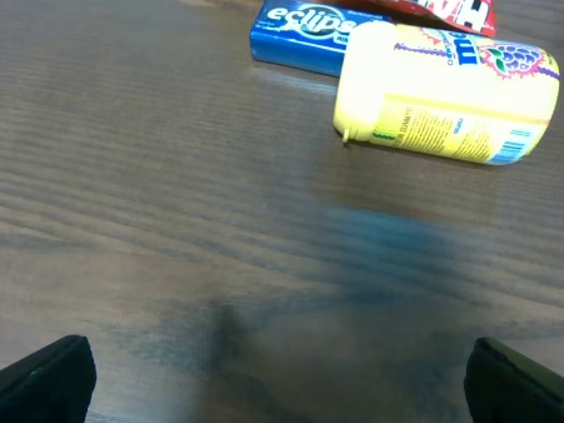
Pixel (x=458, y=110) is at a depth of 178 millimeters.
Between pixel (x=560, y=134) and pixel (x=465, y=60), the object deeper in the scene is pixel (x=560, y=134).
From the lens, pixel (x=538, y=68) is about 172 millimeters away.
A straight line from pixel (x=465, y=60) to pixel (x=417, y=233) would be 80 millimeters long.
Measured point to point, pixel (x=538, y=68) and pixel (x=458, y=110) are 36 millimeters apart.
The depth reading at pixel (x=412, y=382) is 166 millimeters.
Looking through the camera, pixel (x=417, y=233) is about 197 millimeters away.
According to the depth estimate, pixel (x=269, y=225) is 198 millimeters from the camera.
